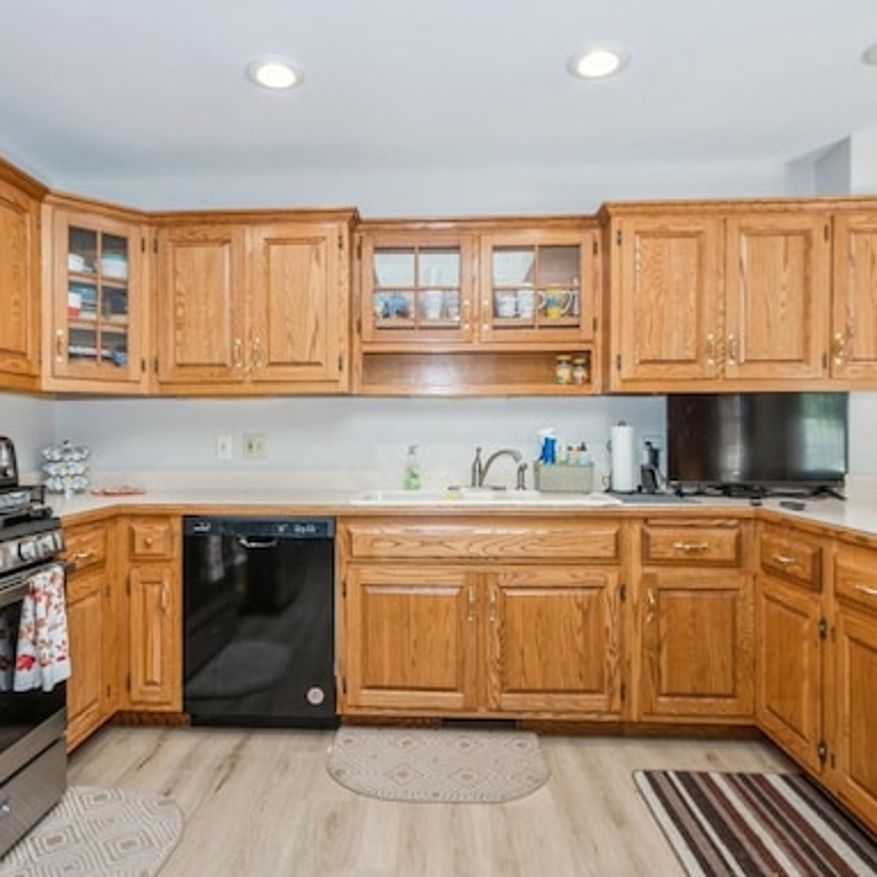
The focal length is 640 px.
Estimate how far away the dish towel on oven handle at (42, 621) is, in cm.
184.7
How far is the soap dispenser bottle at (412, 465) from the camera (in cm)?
304.3
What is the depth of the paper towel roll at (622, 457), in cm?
289.6
